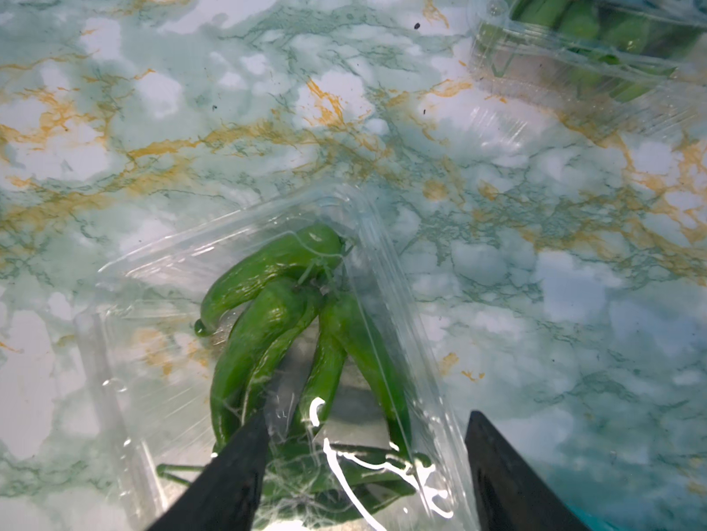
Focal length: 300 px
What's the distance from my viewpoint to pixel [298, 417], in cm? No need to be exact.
15 centimeters or so.
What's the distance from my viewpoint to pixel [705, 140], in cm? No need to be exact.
20 centimeters or so.
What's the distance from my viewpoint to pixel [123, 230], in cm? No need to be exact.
19 centimeters or so.
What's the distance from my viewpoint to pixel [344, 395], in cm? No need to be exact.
18 centimeters or so.
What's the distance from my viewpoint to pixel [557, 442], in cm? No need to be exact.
18 centimeters or so.
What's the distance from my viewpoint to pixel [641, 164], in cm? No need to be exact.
19 centimeters or so.
